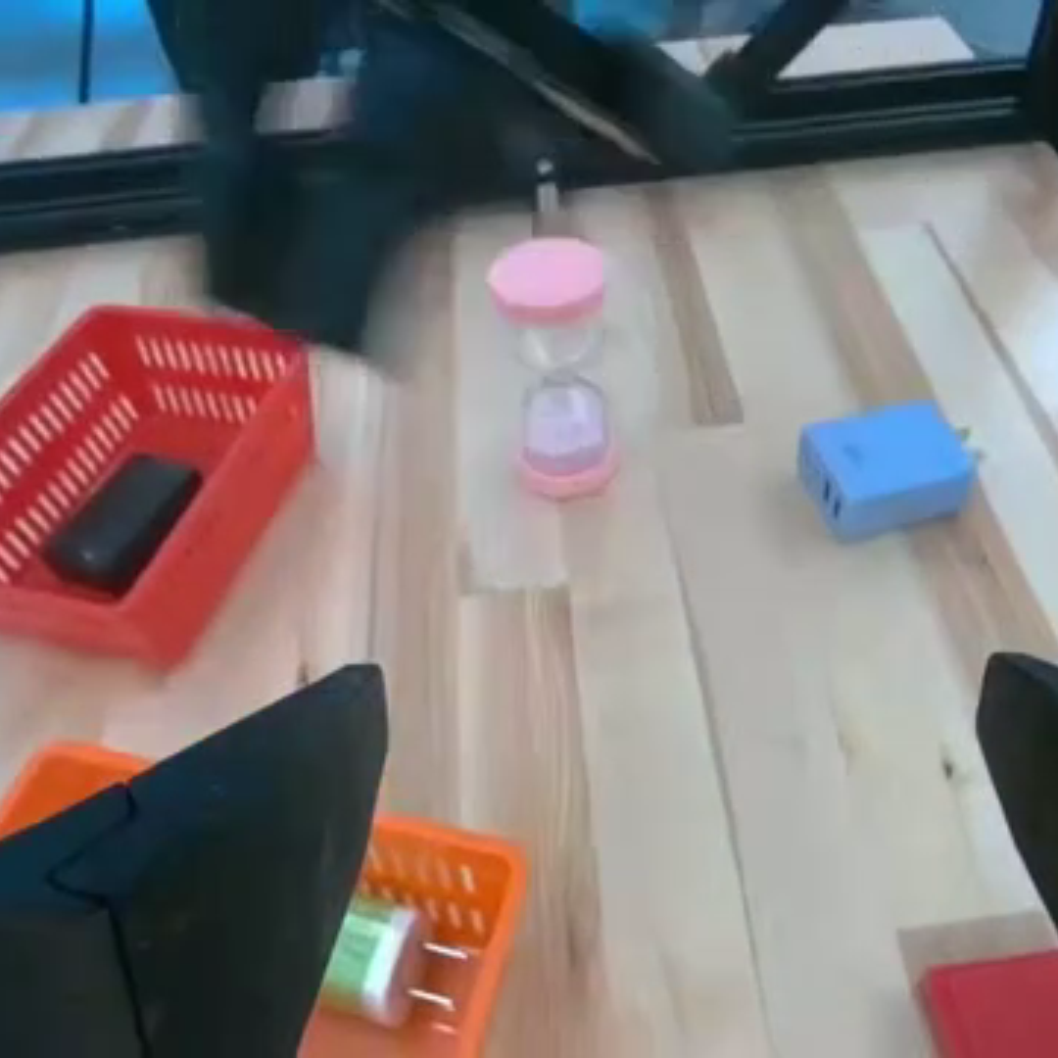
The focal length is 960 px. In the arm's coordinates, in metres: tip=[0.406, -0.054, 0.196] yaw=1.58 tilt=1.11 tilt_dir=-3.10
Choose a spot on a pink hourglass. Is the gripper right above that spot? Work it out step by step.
Pink hourglass: pixel (551, 371)
Going straight down, the gripper lands: below the image
Gap right in the image ≈ -0.044 m
Gap up in the image ≈ 0.248 m
Image right, in the arm's axes = (cos(yaw), sin(yaw)) = (cos(1.58), sin(1.58)) = (-0.009, 1.000)
Image up, in the arm's axes = (-sin(yaw), cos(yaw)) = (-1.000, -0.009)
Move = gap right · image right + gap up · image up = -0.044 · (-0.009, 1.000) + 0.248 · (-1.000, -0.009) = (-0.248, -0.046) m
Goal = tip + move = (0.406, -0.054) + (-0.248, -0.046) = (0.158, -0.100) m
Length of the move = √((-0.248)² + (-0.046)²) = 0.252 m
Lined up (within 0.02 m)? 0.252 ≥ 0.02, so no
